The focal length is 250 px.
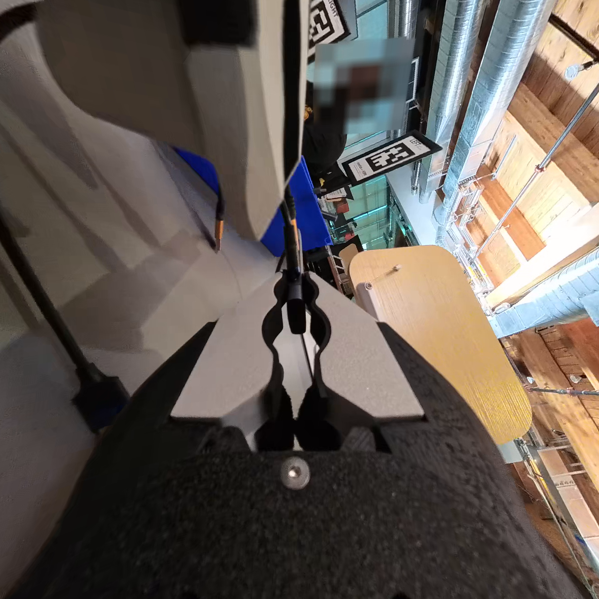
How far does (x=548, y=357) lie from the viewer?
410.0 centimetres

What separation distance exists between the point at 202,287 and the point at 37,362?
11.7 cm

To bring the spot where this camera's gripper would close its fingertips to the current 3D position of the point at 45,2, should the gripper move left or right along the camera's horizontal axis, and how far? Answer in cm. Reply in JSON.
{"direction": "left", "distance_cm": 5.6}

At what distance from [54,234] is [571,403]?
5942mm

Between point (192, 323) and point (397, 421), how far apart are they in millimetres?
148

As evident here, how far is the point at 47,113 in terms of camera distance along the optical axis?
12.1 cm

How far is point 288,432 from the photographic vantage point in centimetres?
25.4

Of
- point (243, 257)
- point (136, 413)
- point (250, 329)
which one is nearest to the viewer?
point (136, 413)

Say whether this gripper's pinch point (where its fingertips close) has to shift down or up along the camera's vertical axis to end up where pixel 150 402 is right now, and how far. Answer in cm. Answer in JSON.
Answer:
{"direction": "down", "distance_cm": 4.3}

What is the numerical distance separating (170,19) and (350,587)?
108mm

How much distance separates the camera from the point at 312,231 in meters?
0.38

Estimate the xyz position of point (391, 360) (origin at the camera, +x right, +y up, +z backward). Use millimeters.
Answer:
(29, -19, -79)

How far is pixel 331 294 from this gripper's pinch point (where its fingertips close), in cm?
4.5

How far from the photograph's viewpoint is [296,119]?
4.18 inches

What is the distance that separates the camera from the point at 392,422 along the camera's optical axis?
0.06m

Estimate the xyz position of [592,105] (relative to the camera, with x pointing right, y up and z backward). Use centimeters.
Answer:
(279.2, 185.0, -239.4)

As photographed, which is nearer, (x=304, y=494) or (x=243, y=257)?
(x=304, y=494)

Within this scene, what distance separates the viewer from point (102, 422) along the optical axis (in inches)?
3.84

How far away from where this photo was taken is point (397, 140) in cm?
101.7

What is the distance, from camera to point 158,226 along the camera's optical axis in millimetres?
172

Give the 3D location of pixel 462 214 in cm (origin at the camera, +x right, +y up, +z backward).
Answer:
(293.5, 153.9, -453.3)

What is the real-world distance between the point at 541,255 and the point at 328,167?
3.05 meters

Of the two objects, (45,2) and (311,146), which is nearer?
(45,2)

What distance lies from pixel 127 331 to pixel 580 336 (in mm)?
4687

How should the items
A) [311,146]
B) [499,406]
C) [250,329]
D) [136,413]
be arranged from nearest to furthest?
1. [136,413]
2. [250,329]
3. [499,406]
4. [311,146]

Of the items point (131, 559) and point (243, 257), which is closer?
point (131, 559)

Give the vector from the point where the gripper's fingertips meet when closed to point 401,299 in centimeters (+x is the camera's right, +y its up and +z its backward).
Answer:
(17.4, -1.4, -27.6)
